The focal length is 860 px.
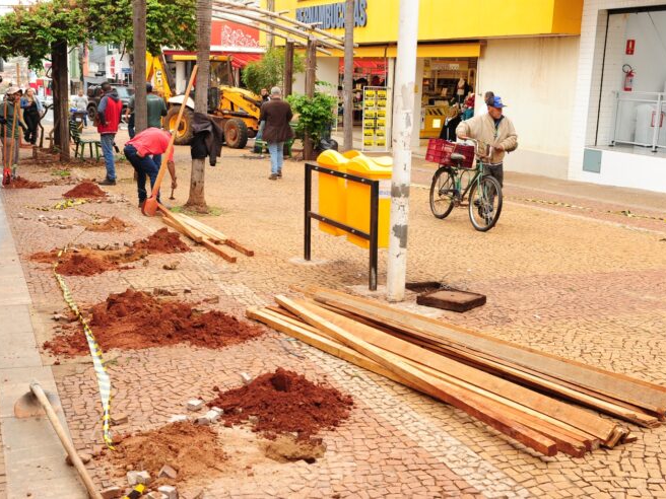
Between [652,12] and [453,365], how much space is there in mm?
15065

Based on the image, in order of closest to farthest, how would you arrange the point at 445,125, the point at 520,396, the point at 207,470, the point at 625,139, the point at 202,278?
1. the point at 207,470
2. the point at 520,396
3. the point at 202,278
4. the point at 625,139
5. the point at 445,125

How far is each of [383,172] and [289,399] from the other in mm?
3550

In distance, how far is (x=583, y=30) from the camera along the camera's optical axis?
1835 centimetres

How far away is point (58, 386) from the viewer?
18.2 feet

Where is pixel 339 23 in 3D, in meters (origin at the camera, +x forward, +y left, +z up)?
(28.60, -0.22, 7.55)

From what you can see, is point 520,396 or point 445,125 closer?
point 520,396

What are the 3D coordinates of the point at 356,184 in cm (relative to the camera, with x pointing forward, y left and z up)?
(841, -23, 64)

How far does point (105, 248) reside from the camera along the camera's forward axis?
975 centimetres

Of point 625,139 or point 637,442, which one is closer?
point 637,442

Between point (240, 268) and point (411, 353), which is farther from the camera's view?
point (240, 268)

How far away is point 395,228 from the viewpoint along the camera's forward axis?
25.7 ft

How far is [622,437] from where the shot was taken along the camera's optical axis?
4.80 m

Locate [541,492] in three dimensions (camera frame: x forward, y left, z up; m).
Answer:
(4.27, -1.03, -1.21)

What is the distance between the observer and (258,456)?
4560 mm

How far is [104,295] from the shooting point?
309 inches

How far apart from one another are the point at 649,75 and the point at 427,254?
1074 centimetres

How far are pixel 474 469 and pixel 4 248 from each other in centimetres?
713

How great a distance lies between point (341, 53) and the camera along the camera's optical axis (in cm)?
2840

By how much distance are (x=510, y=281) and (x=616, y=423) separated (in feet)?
12.4

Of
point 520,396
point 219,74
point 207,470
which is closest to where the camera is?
point 207,470

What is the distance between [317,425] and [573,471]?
4.70 feet

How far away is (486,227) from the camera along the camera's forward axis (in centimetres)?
1162
